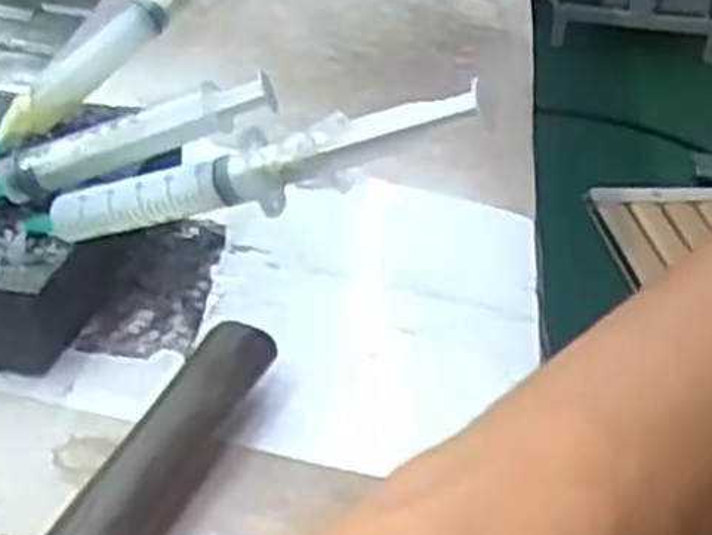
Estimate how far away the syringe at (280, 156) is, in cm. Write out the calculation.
Endpoints: (26, 232), (480, 103)
True span ≈ 14.8 cm
Span in the image = √((480 - 26)² + (232 - 103)²) = 472 px
Focal length ≈ 1100 px
Distance = focal length × true span / span in the image = 1100 × 14.8 / 472 = 34.5 cm
